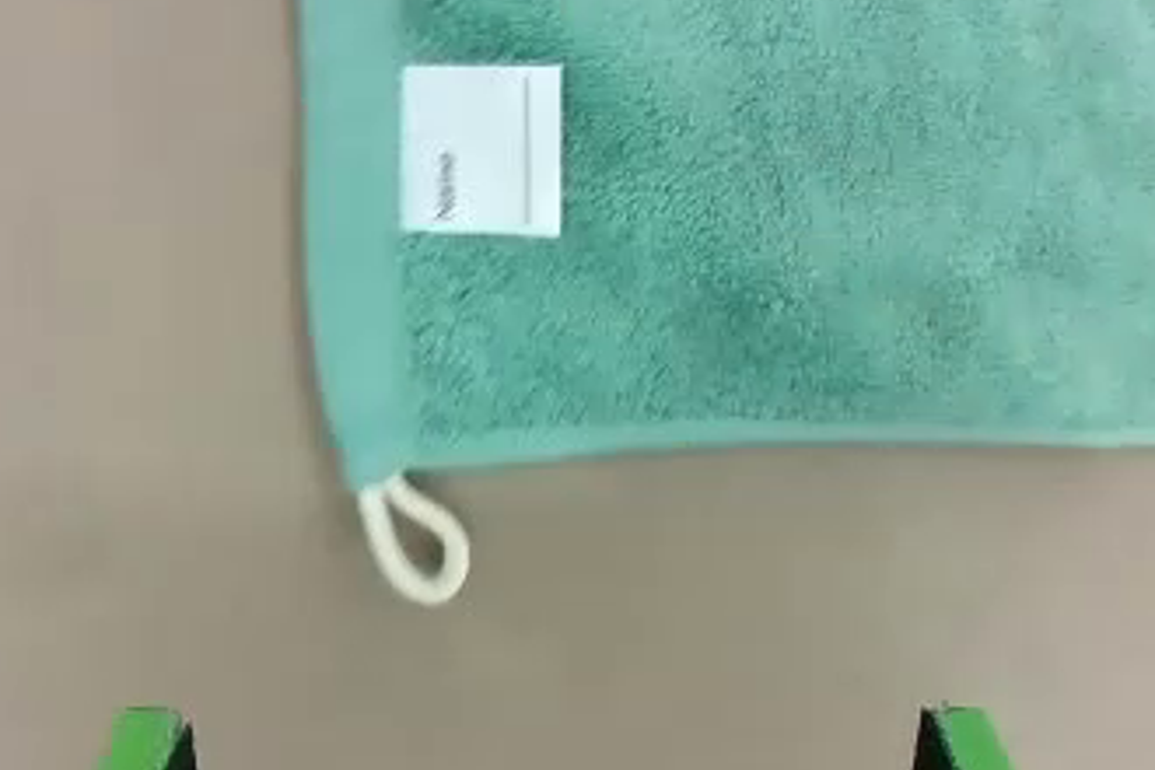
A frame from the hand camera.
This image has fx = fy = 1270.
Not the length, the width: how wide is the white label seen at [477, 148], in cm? 3.0 centimeters
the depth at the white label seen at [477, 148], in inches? 9.3 inches
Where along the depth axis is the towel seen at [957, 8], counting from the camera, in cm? 25.2 centimeters
